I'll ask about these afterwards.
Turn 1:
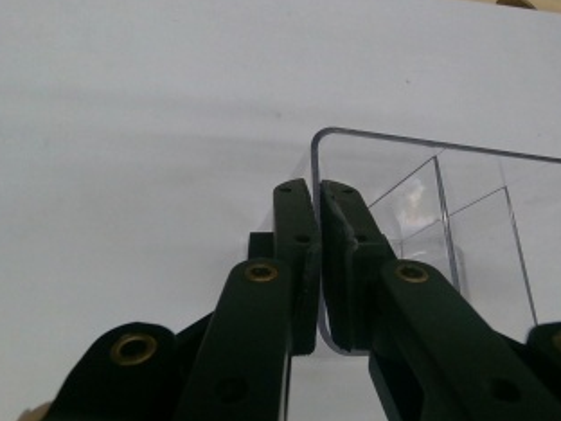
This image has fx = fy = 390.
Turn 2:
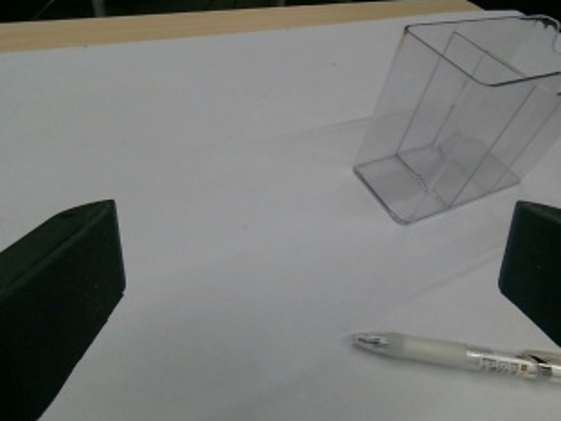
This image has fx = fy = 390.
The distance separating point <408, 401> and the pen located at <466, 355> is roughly 4.0 cm.
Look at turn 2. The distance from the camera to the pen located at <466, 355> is 19.1 cm.
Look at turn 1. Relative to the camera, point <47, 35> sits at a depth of 21.2 cm.
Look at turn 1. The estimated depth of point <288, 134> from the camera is 22.6 cm.
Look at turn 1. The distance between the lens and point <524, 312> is 23.2 cm.
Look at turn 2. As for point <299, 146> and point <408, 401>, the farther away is point <299, 146>.
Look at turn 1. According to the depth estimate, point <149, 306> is 18.3 cm from the camera.
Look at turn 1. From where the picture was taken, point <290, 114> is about 23.0 cm away.
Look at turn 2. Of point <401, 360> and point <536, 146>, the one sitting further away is point <536, 146>.
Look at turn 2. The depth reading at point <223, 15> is 46.0 cm.
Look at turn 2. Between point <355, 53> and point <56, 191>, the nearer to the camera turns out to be point <56, 191>.
